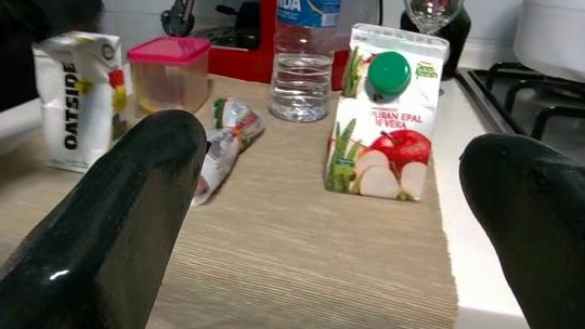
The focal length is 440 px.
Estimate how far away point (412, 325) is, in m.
0.217
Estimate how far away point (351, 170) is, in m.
0.302
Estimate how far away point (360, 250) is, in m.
0.252
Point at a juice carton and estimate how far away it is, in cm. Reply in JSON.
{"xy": [384, 116], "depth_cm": 29.5}
